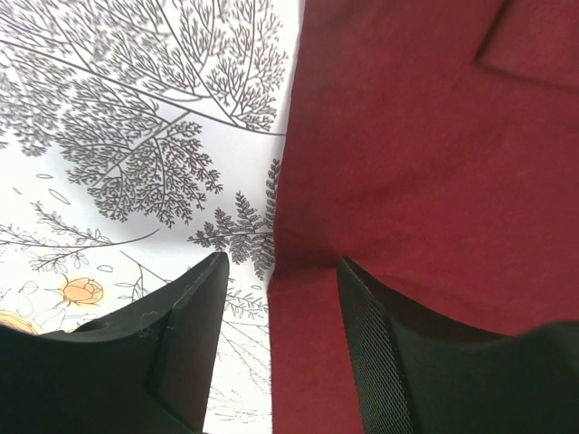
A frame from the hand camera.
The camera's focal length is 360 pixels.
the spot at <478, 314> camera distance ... 7.3 inches.
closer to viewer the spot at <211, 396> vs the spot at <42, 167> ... The spot at <42, 167>.
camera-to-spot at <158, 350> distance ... 2.8 inches.
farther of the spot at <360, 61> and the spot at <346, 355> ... The spot at <346, 355>.
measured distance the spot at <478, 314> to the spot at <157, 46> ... 7.6 inches.
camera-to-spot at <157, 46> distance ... 4.7 inches.
